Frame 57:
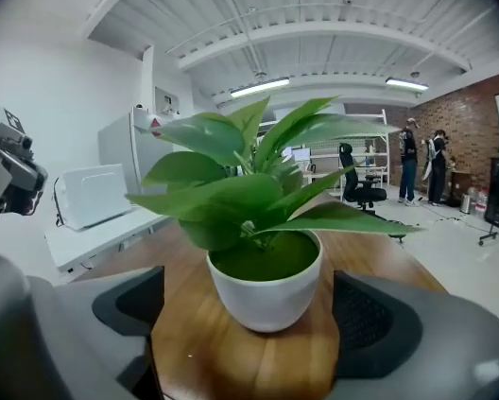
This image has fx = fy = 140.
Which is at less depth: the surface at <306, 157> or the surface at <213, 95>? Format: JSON {"estimate": "surface at <306, 157>"}
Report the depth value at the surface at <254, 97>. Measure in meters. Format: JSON {"estimate_m": 3.29}
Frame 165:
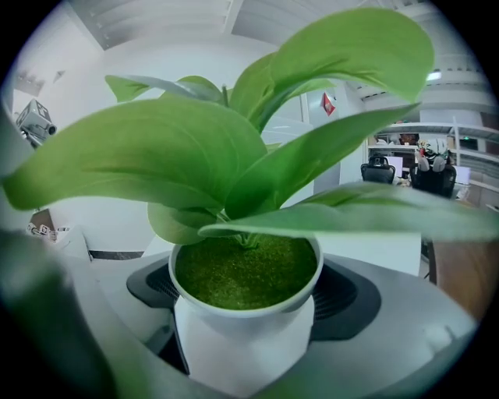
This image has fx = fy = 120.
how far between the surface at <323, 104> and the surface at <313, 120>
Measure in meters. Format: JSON {"estimate_m": 0.22}
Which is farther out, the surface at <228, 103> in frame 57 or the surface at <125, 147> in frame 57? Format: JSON {"estimate": "surface at <228, 103> in frame 57"}
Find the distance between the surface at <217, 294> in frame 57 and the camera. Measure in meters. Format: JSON {"estimate_m": 0.15}
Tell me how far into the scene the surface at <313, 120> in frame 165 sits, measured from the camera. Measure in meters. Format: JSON {"estimate_m": 0.61}
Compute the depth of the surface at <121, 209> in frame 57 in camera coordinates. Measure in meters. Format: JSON {"estimate_m": 0.56}
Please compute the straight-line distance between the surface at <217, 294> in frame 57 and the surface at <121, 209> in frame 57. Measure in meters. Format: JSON {"estimate_m": 0.71}
